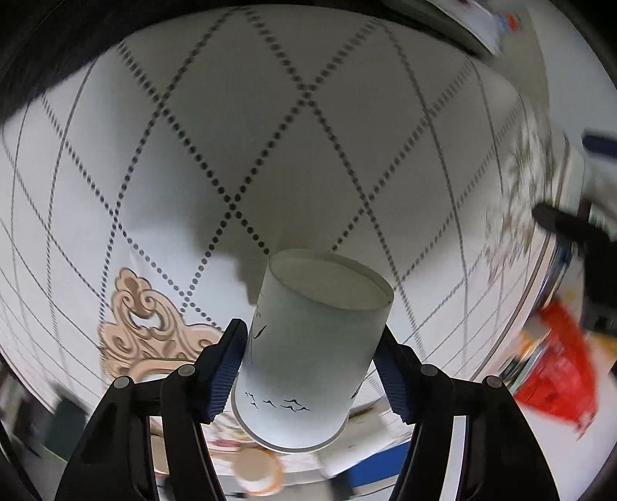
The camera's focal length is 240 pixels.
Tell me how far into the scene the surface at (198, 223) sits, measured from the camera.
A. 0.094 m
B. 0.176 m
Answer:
A
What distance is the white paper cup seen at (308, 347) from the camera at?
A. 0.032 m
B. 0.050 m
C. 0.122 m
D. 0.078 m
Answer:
D
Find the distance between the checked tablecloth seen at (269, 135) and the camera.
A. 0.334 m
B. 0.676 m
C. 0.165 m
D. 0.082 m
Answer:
D
